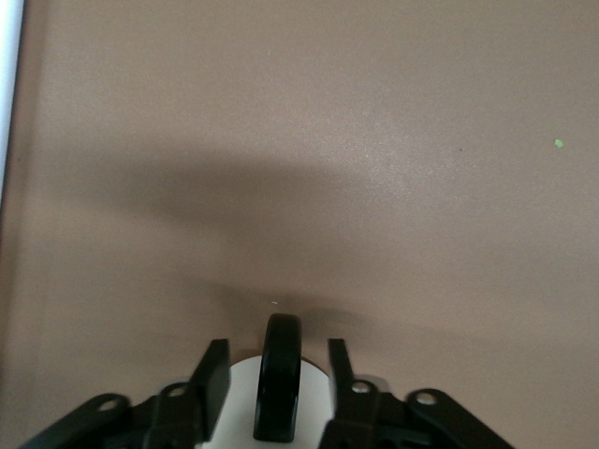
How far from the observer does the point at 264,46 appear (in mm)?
187

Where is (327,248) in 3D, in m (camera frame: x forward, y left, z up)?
(0.203, -0.014, -0.013)

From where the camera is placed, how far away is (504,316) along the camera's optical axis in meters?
0.207

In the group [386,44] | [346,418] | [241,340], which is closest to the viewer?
[346,418]

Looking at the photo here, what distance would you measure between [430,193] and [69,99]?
20.1 centimetres

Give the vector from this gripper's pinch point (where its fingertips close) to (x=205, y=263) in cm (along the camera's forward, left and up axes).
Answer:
(4.1, 4.4, 3.9)

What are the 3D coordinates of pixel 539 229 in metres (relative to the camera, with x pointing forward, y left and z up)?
(0.200, -0.132, -0.002)

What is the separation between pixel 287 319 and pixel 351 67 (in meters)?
0.134

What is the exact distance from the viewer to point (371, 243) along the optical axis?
0.663 feet

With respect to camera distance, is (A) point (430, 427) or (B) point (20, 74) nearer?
(A) point (430, 427)

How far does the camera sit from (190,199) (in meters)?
0.200

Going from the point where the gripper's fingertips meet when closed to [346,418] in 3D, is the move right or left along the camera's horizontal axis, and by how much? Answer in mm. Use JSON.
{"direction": "right", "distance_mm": 23}

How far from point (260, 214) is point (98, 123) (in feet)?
0.329

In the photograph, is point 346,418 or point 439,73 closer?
point 346,418

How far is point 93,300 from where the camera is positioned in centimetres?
21.0

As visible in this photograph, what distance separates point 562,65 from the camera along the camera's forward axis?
0.611 feet

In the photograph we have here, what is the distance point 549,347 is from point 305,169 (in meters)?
0.176

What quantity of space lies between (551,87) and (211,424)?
0.226m

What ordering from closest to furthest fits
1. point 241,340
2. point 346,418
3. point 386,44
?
point 346,418 → point 386,44 → point 241,340

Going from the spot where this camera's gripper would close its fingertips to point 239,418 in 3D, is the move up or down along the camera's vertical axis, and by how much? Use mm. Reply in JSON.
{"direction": "down", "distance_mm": 50}

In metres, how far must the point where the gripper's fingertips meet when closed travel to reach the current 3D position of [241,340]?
0.055

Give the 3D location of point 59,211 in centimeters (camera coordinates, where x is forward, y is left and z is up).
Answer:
(20.2, 13.7, 0.8)

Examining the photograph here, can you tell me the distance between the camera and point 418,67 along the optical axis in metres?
0.187

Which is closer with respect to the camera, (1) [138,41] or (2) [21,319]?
(1) [138,41]

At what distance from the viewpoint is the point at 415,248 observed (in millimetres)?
202

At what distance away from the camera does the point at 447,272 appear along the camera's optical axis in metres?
0.204

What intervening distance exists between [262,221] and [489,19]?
0.518 feet
